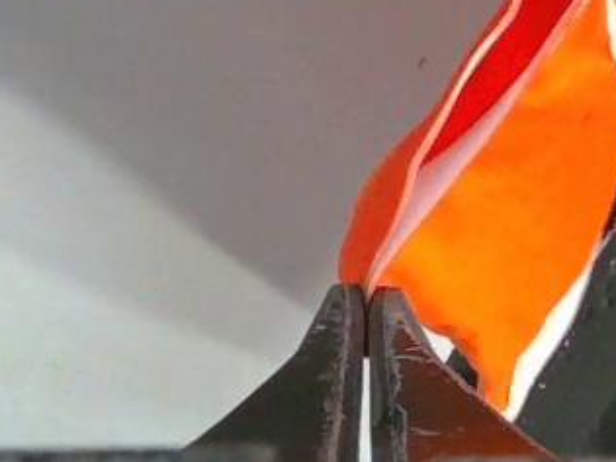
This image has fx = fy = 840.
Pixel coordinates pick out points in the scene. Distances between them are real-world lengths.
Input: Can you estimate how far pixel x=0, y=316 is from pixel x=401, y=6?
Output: 8.1in
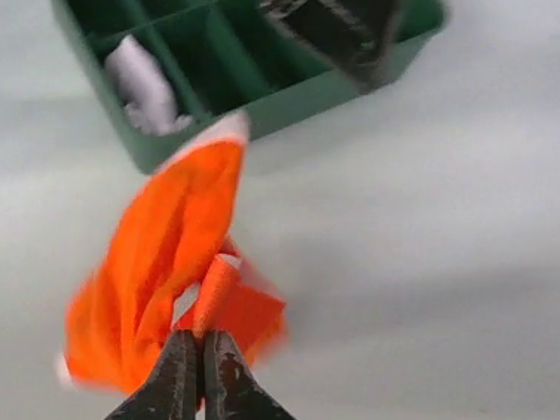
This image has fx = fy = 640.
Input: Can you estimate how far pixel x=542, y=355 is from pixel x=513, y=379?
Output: 1.4in
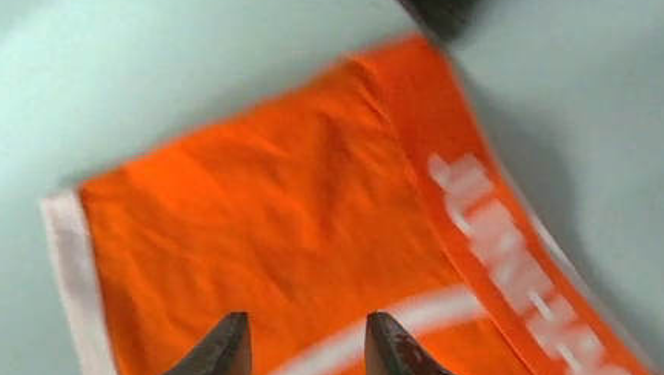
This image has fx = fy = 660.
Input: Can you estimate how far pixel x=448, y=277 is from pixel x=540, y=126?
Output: 2.6in
